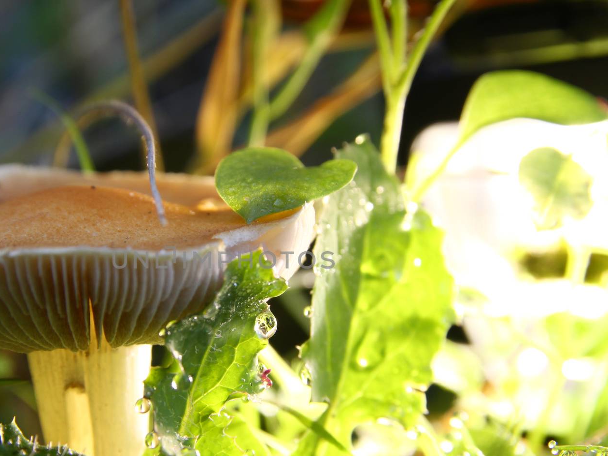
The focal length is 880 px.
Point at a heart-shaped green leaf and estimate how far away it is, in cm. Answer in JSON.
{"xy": [275, 181], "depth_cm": 9.1}
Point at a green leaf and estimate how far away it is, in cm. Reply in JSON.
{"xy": [371, 317], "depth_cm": 10.4}
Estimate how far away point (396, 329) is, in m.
0.104
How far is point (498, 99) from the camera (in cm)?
11.2
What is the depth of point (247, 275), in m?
0.086
